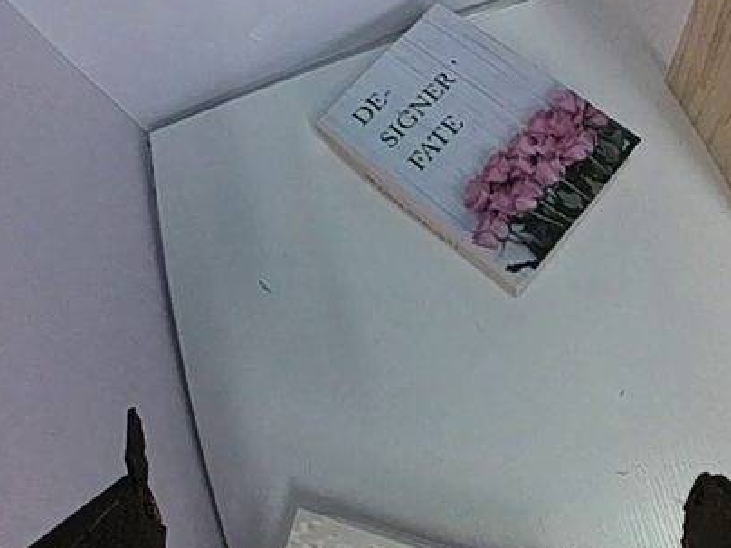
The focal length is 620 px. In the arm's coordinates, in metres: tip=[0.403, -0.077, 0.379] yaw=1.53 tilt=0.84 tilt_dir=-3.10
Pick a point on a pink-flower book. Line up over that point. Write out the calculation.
Pink-flower book: pixel (491, 154)
Spot straight below the gripper: (477, 460)
Gap right in the image ~ 0.018 m
Gap up in the image ~ 0.232 m
Image right, in the arm's axes = (cos(yaw), sin(yaw)) = (cos(1.53), sin(1.53)) = (0.041, 0.999)
Image up, in the arm's axes = (-sin(yaw), cos(yaw)) = (-0.999, 0.041)
Move = gap right * image right + gap up * image up = 0.018 * (0.041, 0.999) + 0.232 * (-0.999, 0.041) = (-0.231, 0.027) m
Target = tip + move = (0.403, -0.077) + (-0.231, 0.027) = (0.172, -0.050) m
Length of the move = sqrt((-0.231)**2 + 0.027**2) = 0.233 m
Lined up before moving (within 0.02 m)? 0.233 >= 0.02, so no
